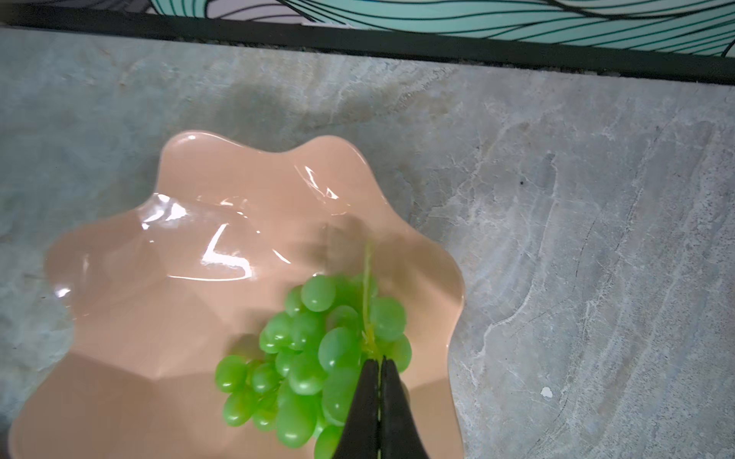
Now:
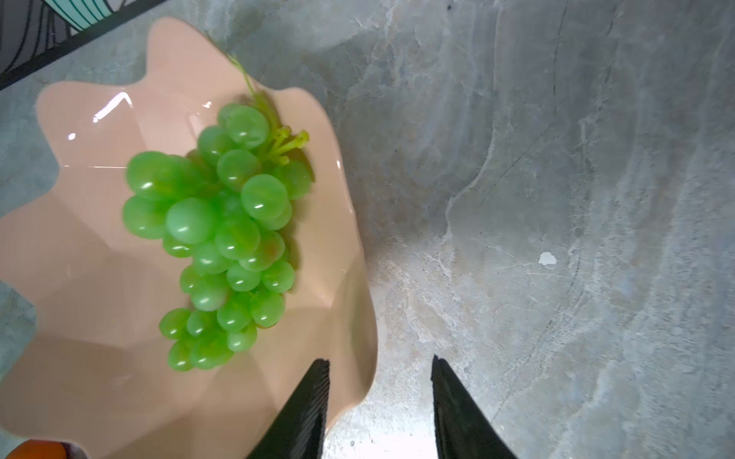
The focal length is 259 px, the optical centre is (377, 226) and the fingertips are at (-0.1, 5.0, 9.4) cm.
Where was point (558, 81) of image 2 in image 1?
[580, 268]
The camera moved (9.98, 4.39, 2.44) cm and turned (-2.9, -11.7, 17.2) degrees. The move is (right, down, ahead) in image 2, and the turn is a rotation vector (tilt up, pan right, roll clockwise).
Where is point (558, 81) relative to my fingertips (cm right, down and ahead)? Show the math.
Same point in image 1: (580, 268)
Lens distortion: small
With the camera's turn undone = (580, 268) rotated by (2.9, 11.7, -17.2) degrees = (685, 178)
Disparity in x = 685 − 558 = 127 px
Pixels from centre = 685 − 377 = 308 px
Depth = (focal length × move right − pixels from centre × move ahead) ÷ disparity = (259 × 9.98 − 308 × 2.44) ÷ 127 = (2584.82 − 751.52) ÷ 127 = 1833.3 ÷ 127 = 14.4 cm
Right of the camera ≈ 10.1 cm
Down from the camera ≈ -7.6 cm
From the fingertips = (right, down, depth) − fingertips = (10.1, -7.6, 14.4) − (-0.1, 5.0, 9.4) = (10.2, -12.6, 5.0) cm
Between the fingers? no
